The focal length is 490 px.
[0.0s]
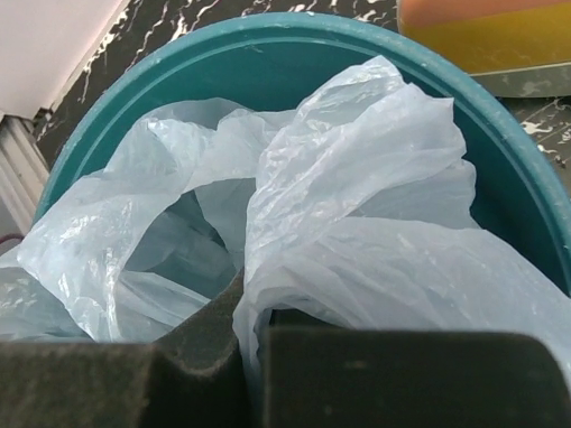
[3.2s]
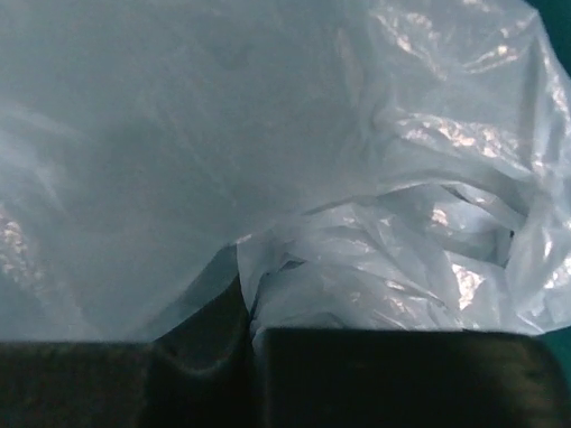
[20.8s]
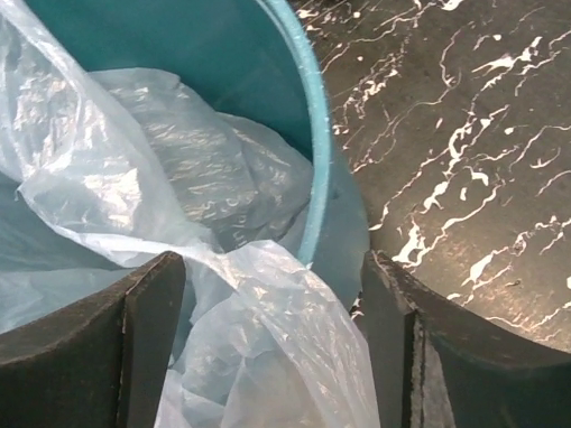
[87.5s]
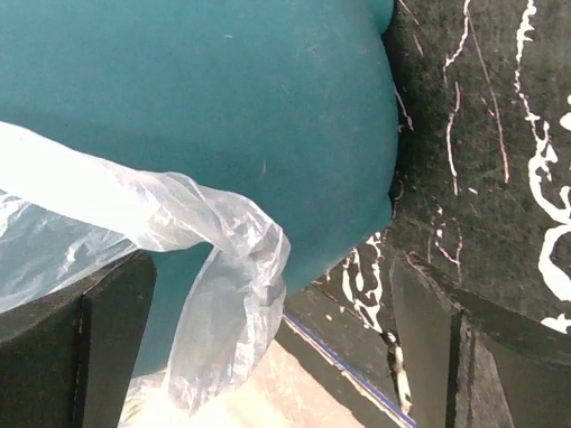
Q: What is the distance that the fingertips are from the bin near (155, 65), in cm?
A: 7.1 cm
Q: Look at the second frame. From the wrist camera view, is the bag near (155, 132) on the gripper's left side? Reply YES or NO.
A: YES
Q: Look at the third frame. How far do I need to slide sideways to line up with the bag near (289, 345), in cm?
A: right by 0.6 cm
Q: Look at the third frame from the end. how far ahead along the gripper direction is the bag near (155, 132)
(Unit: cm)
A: 6.2 cm
